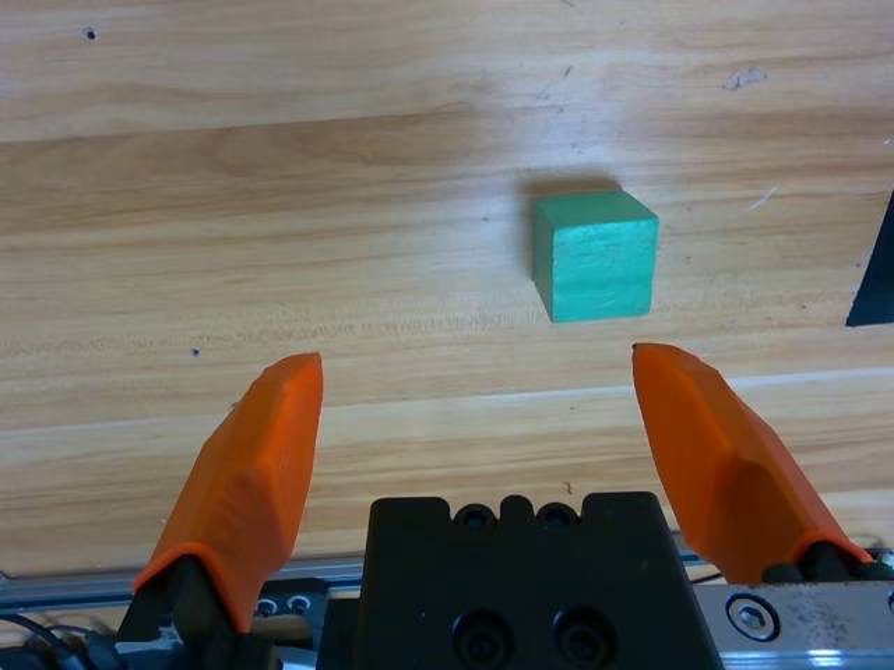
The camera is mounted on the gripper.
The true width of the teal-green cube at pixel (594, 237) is 0.049 m.
